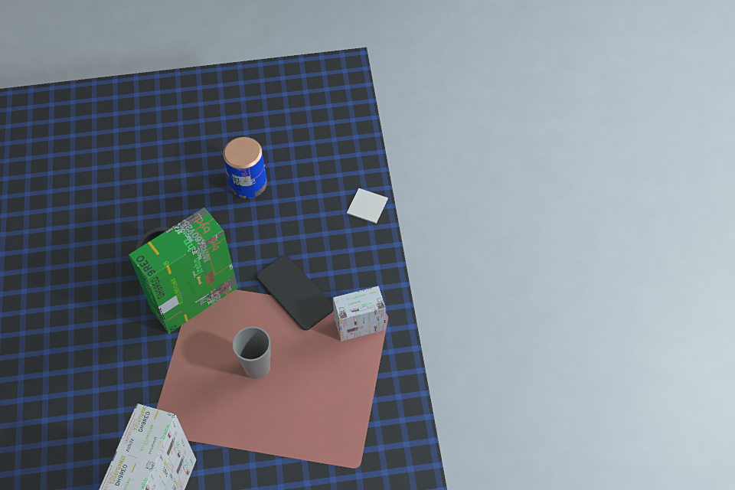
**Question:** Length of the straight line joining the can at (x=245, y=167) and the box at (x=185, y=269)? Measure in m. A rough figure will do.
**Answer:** My estimate is 0.3 m.

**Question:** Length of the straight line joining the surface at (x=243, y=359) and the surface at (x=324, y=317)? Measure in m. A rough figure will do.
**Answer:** My estimate is 0.2 m.

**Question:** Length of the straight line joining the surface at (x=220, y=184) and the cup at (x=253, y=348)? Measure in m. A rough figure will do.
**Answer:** My estimate is 0.4 m.

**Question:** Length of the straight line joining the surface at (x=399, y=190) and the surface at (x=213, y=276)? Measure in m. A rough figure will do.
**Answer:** My estimate is 1.0 m.

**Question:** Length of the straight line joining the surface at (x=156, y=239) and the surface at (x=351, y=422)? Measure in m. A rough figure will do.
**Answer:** My estimate is 0.5 m.

